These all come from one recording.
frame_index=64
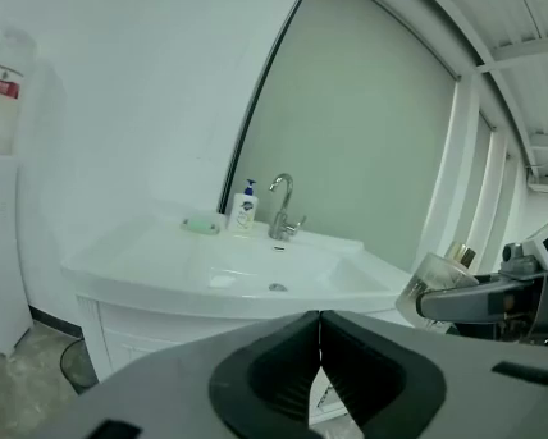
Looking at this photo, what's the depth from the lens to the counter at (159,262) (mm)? 418 mm
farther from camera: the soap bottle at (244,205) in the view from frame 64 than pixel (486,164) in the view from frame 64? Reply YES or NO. NO
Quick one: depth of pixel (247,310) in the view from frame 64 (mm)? 340 mm
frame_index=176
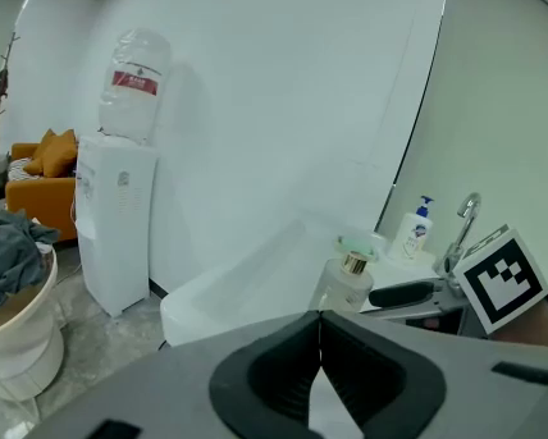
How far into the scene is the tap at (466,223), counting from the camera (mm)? 380 mm
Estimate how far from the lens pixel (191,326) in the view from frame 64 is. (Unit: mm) 344 mm
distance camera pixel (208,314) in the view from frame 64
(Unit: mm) 322 mm
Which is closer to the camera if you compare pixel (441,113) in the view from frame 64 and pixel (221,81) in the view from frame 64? pixel (221,81) in the view from frame 64
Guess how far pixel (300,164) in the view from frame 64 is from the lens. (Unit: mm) 1000 mm
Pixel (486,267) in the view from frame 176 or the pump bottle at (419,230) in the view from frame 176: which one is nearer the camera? pixel (486,267) in the view from frame 176
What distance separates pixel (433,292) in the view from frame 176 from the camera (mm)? 157 mm
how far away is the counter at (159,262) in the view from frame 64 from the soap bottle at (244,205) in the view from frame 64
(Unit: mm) 371 mm
